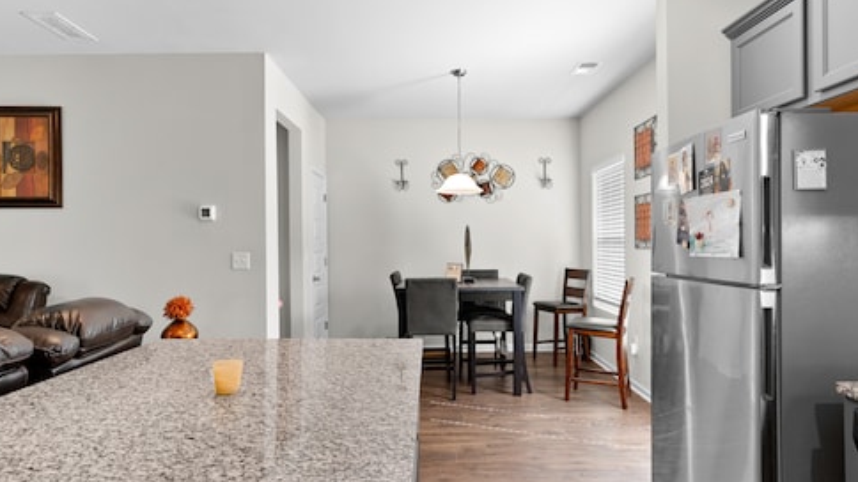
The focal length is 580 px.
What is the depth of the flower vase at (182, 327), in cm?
276.8
